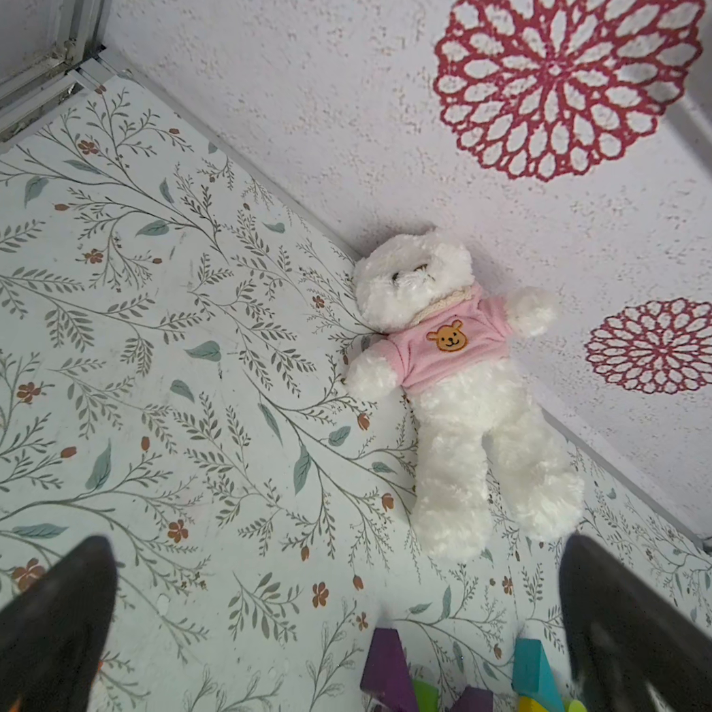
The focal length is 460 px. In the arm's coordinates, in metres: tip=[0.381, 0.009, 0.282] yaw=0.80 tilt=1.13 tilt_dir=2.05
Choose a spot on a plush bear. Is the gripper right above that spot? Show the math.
Plush bear: at (460, 433)
Going straight down, the gripper lands at: (101, 593)
Gap right in the picture ≈ 0.276 m
Gap up in the picture ≈ 0.126 m
Picture right, in the arm's axes = (cos(yaw), sin(yaw)) = (cos(0.80), sin(0.80)) = (0.697, 0.717)
Picture up, in the arm's axes = (-sin(yaw), cos(yaw)) = (-0.717, 0.697)
Move = gap right * picture right + gap up * picture up = 0.276 * (0.697, 0.717) + 0.126 * (-0.717, 0.697) = (0.102, 0.286) m
Target = tip + move = (0.381, 0.009) + (0.102, 0.286) = (0.483, 0.295) m
Distance to move = sqrt(0.102^2 + 0.286^2) = 0.304 m
Lined up (within 0.02 m)? 0.304 >= 0.02, so no
